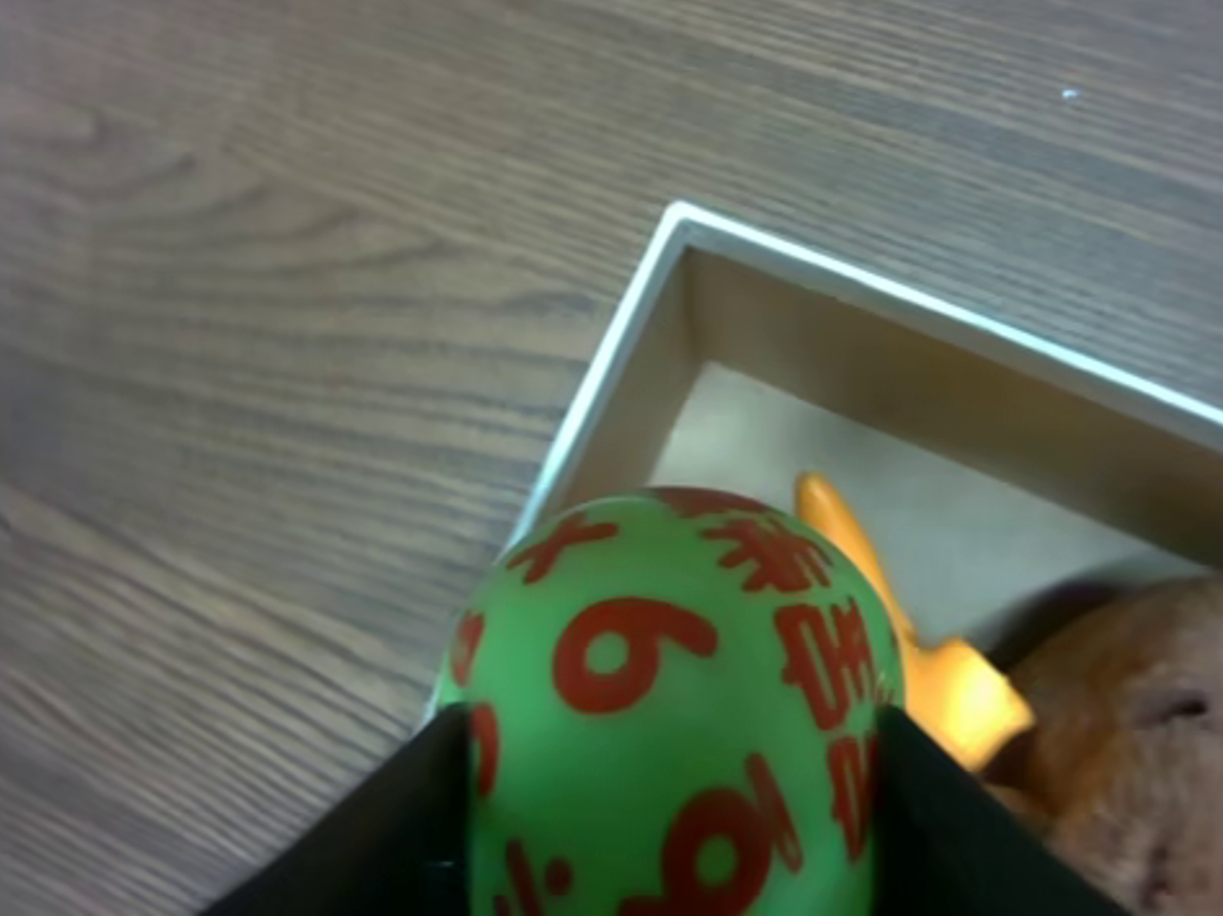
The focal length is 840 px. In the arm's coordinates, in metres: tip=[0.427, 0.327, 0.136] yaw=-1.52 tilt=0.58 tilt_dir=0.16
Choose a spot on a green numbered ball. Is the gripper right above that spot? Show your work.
Green numbered ball: pixel (674, 669)
Where the gripper would land: (661, 755)
Error right in the picture ≈ 0.003 m
Error up in the picture ≈ 0.011 m
Picture right, in the arm's axes = (cos(yaw), sin(yaw)) = (cos(-1.52), sin(-1.52)) = (0.051, -0.999)
Picture up, in the arm's axes = (-sin(yaw), cos(yaw)) = (0.999, 0.051)
Move = error right × picture right + error up × picture up = 0.003 × (0.051, -0.999) + 0.011 × (0.999, 0.051) = (0.011, -0.002) m
Goal = tip + move = (0.427, 0.327) + (0.011, -0.002) = (0.438, 0.325) m
Length of the move = √(0.011² + (-0.002)²) = 0.011 m
Lined up (within 0.02 m)? 0.011 < 0.02, so yes
